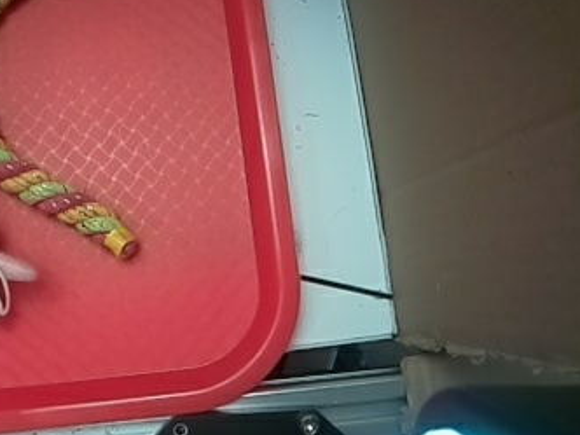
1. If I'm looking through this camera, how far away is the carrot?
Not visible
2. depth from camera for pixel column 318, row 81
30.6 centimeters
